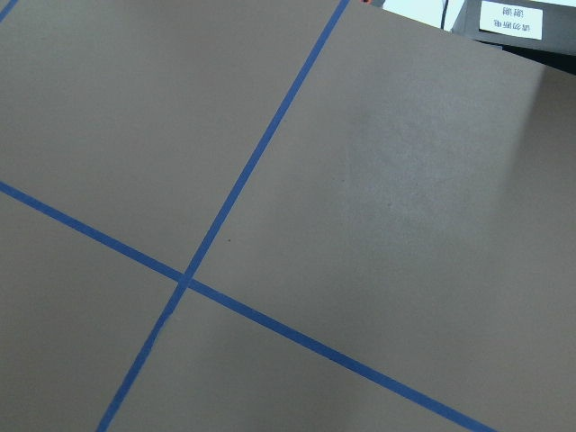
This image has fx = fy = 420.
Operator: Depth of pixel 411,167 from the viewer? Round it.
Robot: 18 inches
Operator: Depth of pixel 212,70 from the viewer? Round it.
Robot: 20 inches
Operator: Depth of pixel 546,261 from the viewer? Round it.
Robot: 16 inches
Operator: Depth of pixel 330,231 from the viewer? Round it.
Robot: 17 inches
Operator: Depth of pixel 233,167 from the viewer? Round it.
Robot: 18 inches
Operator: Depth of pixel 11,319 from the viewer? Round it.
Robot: 17 inches
